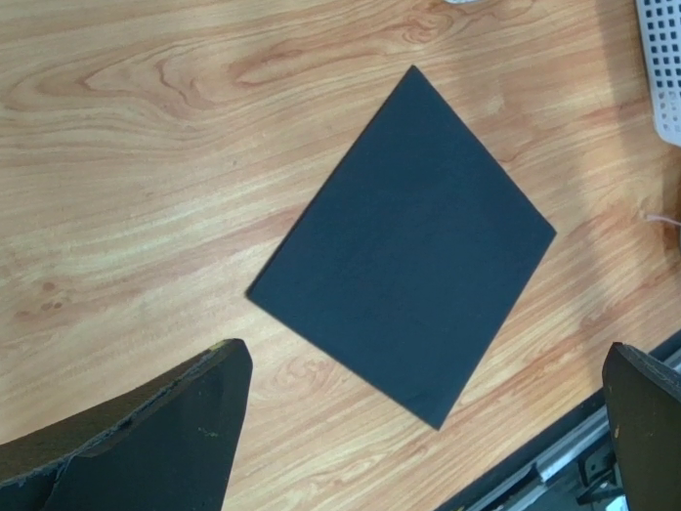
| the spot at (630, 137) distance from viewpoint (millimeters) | 574 |
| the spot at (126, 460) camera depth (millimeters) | 92 |
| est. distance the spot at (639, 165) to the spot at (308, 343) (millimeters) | 374 |
